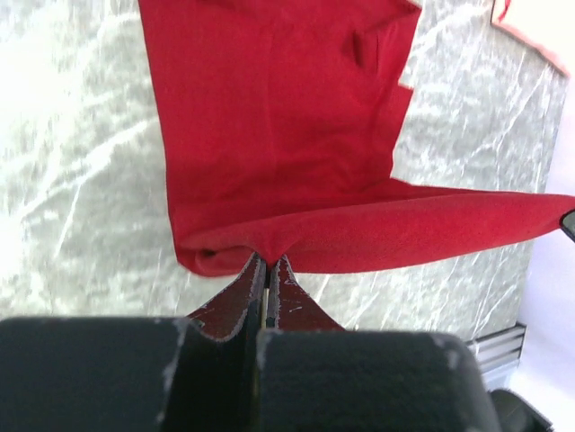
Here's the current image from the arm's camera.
Please give distance of the point at [84, 102] from the point at [18, 94]. Reply in plain English. Answer: A string stretched from the point at [84, 102] to the point at [18, 94] would measure 0.038 m.
Does the point at [550, 101] fall at a range of less than 0.2 m from the camera? Answer: No
Any idea how far the point at [439, 293] is from the point at [550, 101]? Reply in plain English. Answer: The straight-line distance between the point at [439, 293] and the point at [550, 101] is 0.376 m.
Estimate the true distance between the point at [549, 289] and the point at [195, 171]. Reply in plain English. Answer: Straight-line distance, the point at [549, 289] to the point at [195, 171]: 0.691 m.
Check the photo: how much farther is the point at [549, 289] than the point at [526, 125]? Reply in plain English. Answer: Seen from the camera, the point at [549, 289] lies further off than the point at [526, 125] by about 0.094 m.
Can you tell how far the point at [18, 94] is from the camera? Reply in plain English. Answer: The image puts the point at [18, 94] at a depth of 0.229 m.
